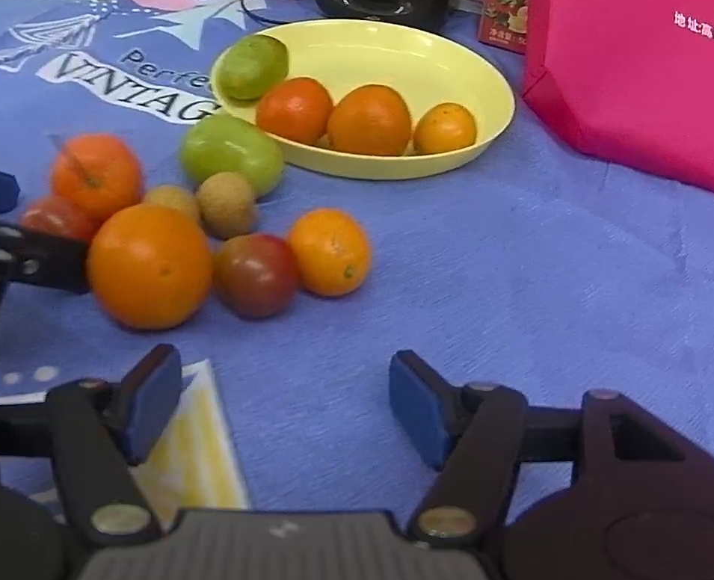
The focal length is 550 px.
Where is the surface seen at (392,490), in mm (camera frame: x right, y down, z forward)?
(11, 55, 145)

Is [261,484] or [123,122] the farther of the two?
[123,122]

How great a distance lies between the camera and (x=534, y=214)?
0.264 metres

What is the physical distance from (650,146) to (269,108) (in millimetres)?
223

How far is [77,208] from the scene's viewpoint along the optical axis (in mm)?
187

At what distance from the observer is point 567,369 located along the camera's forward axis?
19.1cm

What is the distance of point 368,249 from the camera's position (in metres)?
0.204

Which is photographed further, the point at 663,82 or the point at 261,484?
the point at 663,82

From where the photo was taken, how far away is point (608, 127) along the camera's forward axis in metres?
0.291

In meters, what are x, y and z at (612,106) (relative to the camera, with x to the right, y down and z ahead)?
(0.152, -0.101, 0.288)

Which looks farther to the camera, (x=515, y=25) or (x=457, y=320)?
(x=515, y=25)

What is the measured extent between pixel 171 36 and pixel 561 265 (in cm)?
32.1

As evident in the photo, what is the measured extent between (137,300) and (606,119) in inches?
10.54

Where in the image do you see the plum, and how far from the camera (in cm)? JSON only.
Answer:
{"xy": [58, 217], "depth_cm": 17.8}

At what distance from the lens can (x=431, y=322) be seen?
0.201 metres

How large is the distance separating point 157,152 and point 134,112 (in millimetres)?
51

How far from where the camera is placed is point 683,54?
281 millimetres

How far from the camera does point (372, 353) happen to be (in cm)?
18.6
